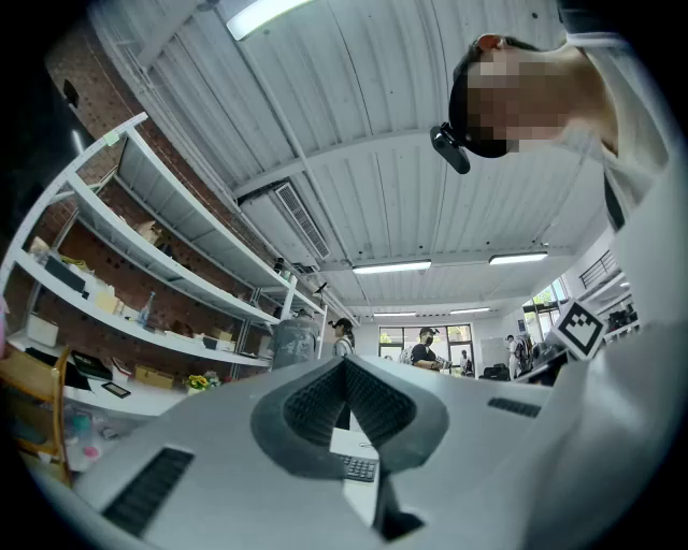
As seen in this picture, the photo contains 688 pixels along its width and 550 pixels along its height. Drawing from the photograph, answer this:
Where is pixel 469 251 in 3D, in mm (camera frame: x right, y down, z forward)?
(2278, -459, 2500)

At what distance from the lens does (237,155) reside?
1.442 m

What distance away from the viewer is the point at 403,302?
4.542 metres

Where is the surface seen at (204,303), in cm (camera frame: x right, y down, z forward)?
(-148.8, 28.3, 141.7)

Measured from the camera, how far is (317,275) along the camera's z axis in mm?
3238

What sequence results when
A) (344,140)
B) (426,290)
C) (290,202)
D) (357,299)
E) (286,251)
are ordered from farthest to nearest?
(357,299)
(426,290)
(286,251)
(290,202)
(344,140)

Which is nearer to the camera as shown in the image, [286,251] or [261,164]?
[261,164]

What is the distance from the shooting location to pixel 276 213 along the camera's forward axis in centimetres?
184.0

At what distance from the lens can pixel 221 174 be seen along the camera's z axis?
5.391ft

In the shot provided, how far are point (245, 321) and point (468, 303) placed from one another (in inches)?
214.12

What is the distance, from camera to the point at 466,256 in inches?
99.53

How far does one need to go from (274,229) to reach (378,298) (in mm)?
3567

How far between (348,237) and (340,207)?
0.613 metres

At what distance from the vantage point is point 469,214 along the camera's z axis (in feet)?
6.093

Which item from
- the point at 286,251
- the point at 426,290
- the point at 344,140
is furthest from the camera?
the point at 426,290

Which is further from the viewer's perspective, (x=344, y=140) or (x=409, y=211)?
(x=409, y=211)

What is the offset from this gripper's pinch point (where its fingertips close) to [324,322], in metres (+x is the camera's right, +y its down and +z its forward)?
(-0.331, 0.705, 2.505)

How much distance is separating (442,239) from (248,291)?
3.012 metres

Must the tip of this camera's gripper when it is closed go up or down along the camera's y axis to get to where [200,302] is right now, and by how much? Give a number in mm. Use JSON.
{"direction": "down", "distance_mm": 214}

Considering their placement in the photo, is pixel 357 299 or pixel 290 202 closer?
pixel 290 202

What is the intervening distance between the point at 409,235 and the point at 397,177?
1014mm

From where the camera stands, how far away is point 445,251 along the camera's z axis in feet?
8.591

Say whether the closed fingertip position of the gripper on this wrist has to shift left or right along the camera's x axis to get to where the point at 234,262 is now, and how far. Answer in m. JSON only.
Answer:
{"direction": "left", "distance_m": 1.165}

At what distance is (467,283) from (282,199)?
426.7 centimetres

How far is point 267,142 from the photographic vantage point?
134.7 cm

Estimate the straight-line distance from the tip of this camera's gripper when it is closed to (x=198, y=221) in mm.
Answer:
1562

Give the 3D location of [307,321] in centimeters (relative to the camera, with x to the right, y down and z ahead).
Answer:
(-35.5, 44.6, 156.3)
